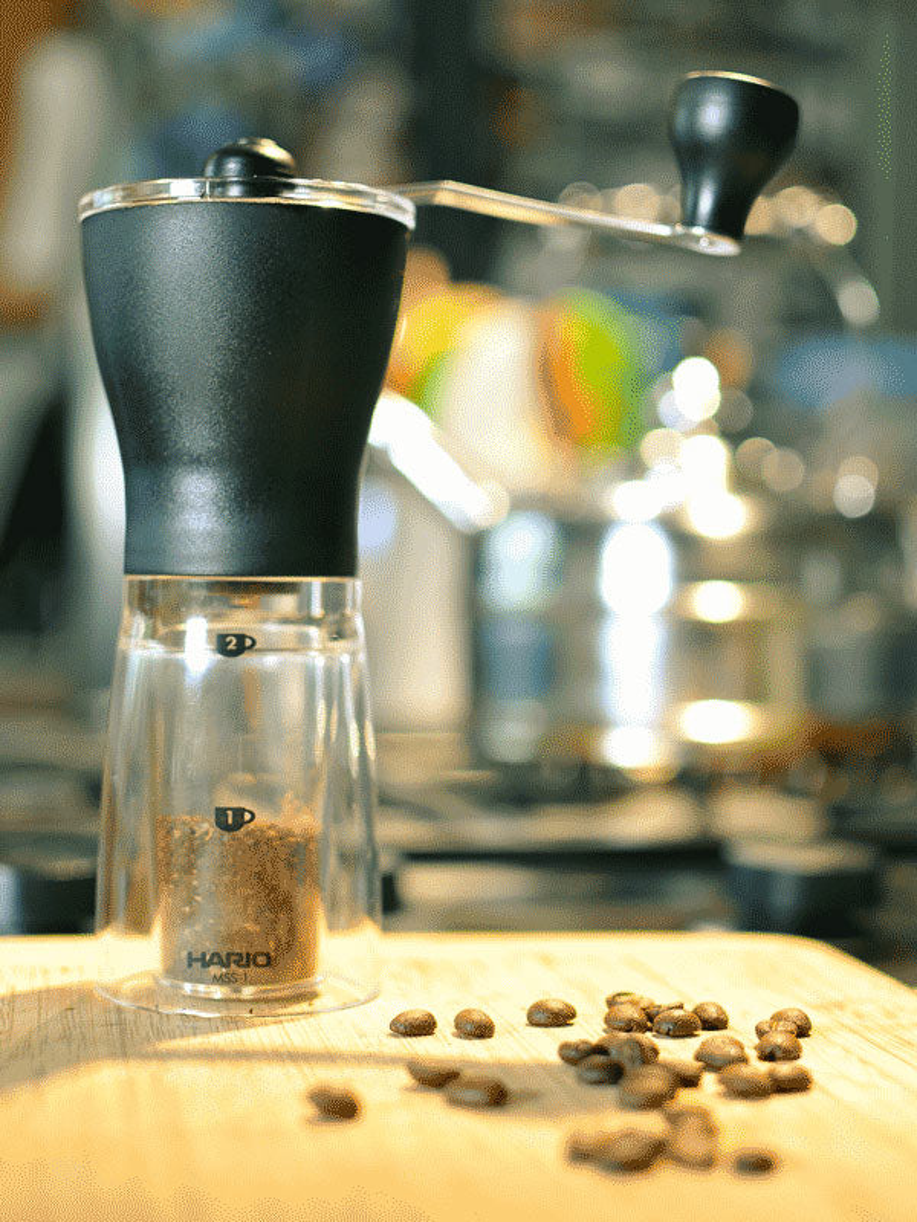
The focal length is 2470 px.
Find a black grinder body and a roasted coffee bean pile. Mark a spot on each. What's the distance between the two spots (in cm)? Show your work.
Black grinder body: pixel (243, 376), depth ≈ 54.2 cm
Roasted coffee bean pile: pixel (625, 1071), depth ≈ 50.1 cm
Difference across the image ≈ 16.6 cm
Depth difference = 54.2 − 50.1 = 4.1 cm
Total distance = √(difference across the image² + depth difference²) = √(16.6² + 4.1²) = 17.1 cm
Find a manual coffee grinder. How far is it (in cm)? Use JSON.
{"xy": [278, 547], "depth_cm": 54.8}
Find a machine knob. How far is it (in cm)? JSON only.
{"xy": [728, 145], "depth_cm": 57.1}
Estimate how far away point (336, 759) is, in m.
0.585
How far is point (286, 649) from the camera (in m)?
0.574
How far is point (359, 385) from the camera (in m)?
0.556
